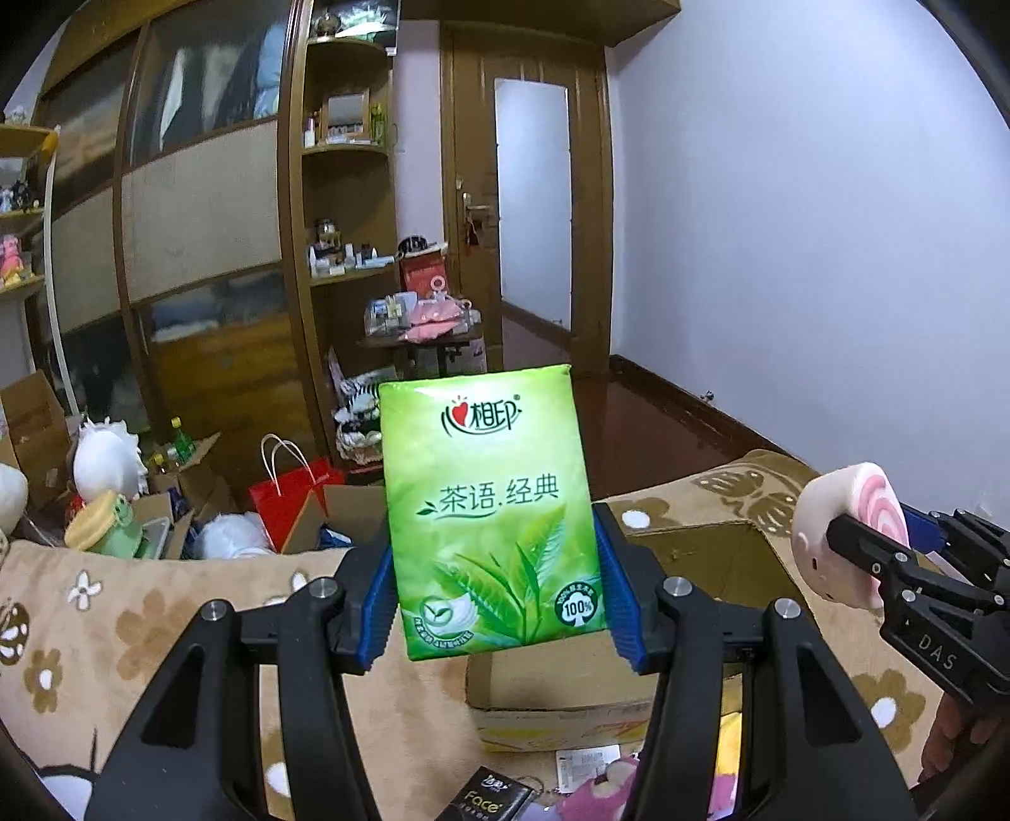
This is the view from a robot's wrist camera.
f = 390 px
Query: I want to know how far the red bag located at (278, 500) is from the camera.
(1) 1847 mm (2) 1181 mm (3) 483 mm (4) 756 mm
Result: (4) 756 mm
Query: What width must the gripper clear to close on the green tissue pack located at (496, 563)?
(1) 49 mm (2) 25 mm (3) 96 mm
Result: (1) 49 mm
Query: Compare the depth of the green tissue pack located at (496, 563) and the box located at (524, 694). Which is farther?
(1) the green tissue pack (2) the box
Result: (2) the box
